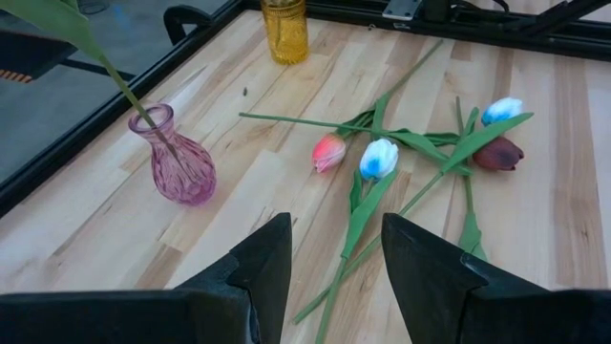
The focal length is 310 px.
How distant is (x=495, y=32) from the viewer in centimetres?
47.1

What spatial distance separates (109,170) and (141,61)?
214.0 cm

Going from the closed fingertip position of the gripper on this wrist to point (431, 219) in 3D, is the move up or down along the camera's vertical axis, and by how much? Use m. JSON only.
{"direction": "down", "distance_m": 0.025}

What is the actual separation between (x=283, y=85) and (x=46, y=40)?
2974 mm

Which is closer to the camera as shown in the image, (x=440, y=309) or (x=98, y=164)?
(x=440, y=309)

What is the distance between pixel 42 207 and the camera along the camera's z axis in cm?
35.1

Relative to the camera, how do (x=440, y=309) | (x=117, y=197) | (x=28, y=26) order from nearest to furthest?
1. (x=440, y=309)
2. (x=117, y=197)
3. (x=28, y=26)

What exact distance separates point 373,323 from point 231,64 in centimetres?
42.9

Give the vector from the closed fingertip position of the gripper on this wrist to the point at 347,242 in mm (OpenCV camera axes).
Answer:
(27, 45, 184)

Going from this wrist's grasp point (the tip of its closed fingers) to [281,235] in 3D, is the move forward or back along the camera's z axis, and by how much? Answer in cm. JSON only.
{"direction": "back", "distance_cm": 2.3}

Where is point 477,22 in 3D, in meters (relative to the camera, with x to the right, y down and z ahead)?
(0.271, -0.244, 0.490)

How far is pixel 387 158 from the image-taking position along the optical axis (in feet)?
1.05

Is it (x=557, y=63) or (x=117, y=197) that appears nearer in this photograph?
(x=117, y=197)

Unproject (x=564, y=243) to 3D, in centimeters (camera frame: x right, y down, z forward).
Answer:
(23.6, 6.3, 28.2)

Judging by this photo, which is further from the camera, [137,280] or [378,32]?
[378,32]

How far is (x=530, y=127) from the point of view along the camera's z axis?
37.1 cm

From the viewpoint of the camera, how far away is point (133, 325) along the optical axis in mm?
36

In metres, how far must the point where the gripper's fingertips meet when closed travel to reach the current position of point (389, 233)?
0.02

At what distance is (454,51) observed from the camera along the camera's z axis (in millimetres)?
479

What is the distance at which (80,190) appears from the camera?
36.2cm

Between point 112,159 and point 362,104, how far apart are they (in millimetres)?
333

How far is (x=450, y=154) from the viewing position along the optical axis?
13.91 inches

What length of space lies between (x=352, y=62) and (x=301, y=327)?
38.3 centimetres

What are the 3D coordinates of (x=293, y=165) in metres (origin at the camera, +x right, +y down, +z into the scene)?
(-0.018, -0.011, 0.362)

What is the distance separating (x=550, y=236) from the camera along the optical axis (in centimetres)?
28.7

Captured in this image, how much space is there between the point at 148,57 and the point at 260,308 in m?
2.54

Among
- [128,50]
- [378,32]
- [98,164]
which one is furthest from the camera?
[128,50]
